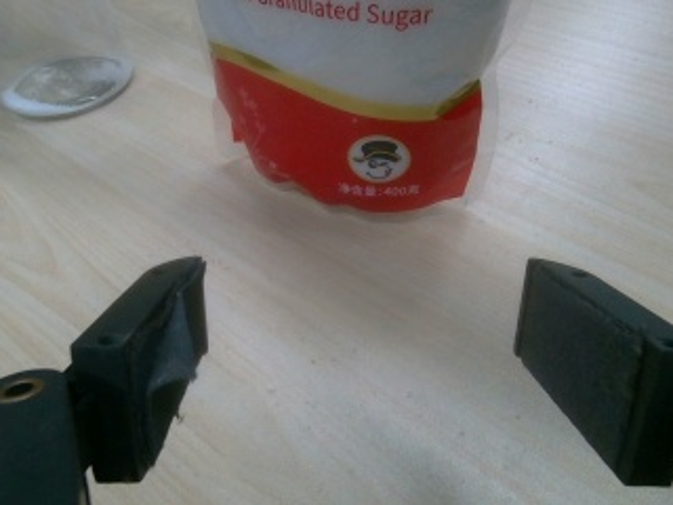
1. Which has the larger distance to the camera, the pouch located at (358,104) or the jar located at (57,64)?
jar
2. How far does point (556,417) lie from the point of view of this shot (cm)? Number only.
14.7
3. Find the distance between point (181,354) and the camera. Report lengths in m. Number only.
0.084
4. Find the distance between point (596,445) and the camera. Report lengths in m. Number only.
0.076
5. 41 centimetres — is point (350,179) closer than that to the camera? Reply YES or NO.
YES
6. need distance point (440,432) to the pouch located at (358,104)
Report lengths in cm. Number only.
10.8
